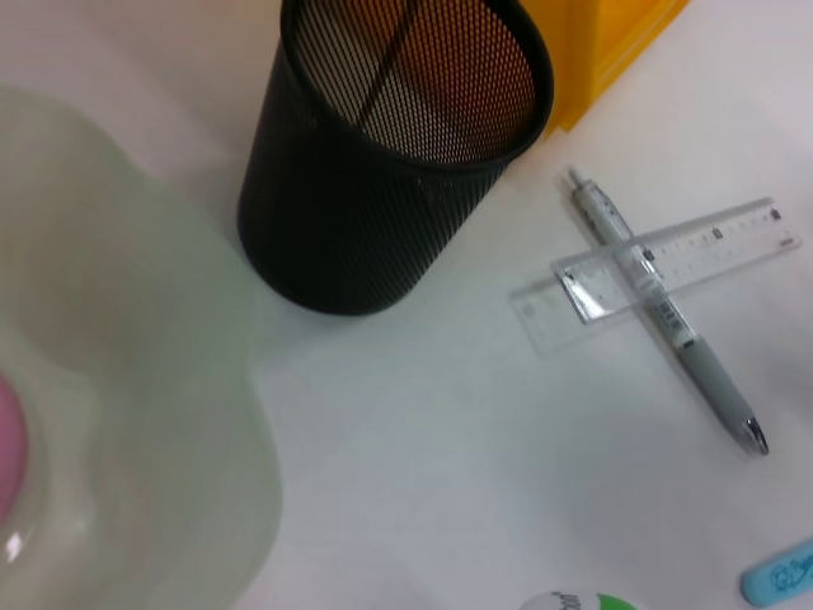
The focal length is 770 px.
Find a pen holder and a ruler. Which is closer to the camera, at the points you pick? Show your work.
Pen holder: at (380, 167), depth ≈ 21.0 cm
Ruler: at (662, 267), depth ≈ 34.8 cm
Depths: 21.0 < 34.8
Answer: pen holder
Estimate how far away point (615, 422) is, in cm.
31.9
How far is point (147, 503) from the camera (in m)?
0.236
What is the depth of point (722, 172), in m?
0.399
